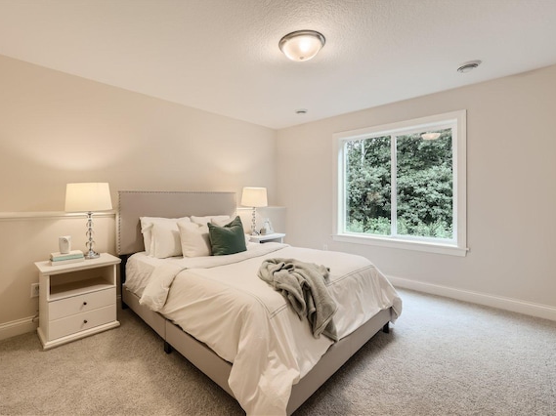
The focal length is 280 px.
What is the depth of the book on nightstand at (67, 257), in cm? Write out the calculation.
Edge pixels: (50, 259), (84, 254)
True size ≈ 30.7 cm
Apparent size = √((84 - 50)² + (259 - 254)²) = 34 px
Depth = focal length × true size / apparent size = 280 × 30.7 / 34 = 252.8 cm
